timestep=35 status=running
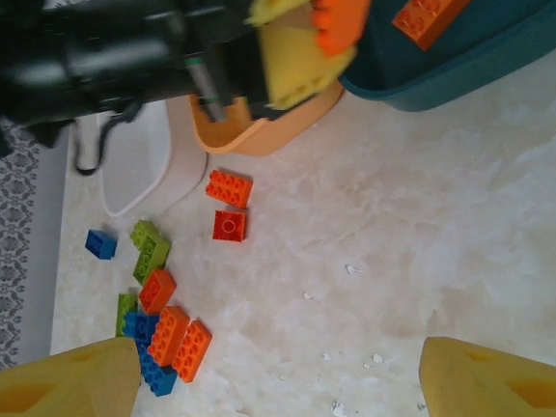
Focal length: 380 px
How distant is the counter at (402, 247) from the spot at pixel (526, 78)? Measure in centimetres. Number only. 14.3
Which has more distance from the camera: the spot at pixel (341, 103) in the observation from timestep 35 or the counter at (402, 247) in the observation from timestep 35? spot at pixel (341, 103) in the observation from timestep 35
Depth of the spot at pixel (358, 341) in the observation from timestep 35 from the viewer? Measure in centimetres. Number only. 30.5
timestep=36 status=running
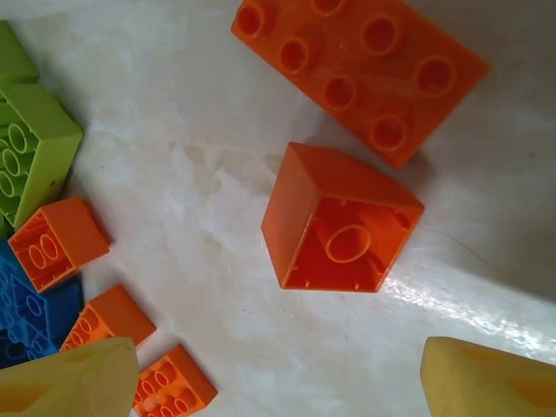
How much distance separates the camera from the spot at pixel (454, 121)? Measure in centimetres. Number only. 9.8
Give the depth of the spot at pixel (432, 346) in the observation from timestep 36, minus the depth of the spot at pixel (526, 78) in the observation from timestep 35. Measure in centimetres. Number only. -16.7
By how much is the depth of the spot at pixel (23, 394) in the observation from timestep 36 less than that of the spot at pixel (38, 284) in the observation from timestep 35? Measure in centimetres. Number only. 71.0
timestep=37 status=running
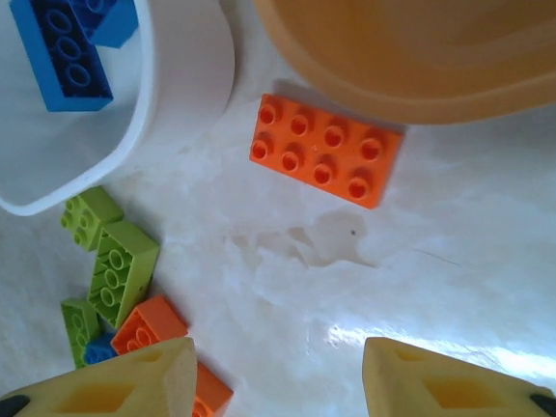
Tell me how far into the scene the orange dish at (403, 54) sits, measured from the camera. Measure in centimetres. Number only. 13.9
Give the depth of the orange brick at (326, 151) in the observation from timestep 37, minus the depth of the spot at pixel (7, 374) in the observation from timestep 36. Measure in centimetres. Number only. 8.7
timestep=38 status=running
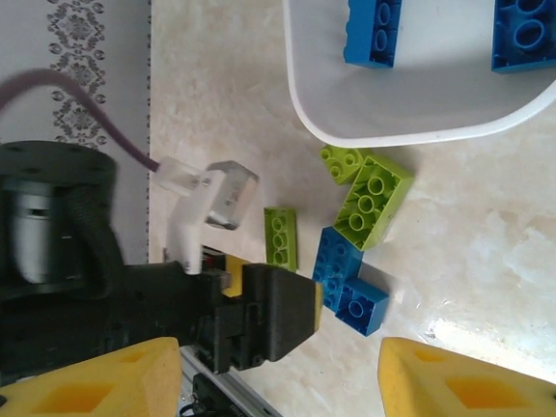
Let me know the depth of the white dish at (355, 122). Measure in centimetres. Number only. 26.7
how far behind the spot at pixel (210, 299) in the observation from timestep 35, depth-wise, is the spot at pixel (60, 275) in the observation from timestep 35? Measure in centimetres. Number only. 30.7
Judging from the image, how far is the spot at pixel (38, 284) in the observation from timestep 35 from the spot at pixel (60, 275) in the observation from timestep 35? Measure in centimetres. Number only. 8.6
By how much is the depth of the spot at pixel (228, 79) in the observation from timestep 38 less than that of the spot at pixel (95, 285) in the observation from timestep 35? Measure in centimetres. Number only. 23.0
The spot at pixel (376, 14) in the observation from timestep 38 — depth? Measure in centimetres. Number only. 24.3
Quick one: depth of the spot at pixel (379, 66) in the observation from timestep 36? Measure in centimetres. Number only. 9.3
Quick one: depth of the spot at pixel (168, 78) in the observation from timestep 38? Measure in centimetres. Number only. 48.5
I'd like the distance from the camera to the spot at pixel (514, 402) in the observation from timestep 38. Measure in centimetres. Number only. 6.4
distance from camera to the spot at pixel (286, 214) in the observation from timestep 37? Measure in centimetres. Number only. 18.7
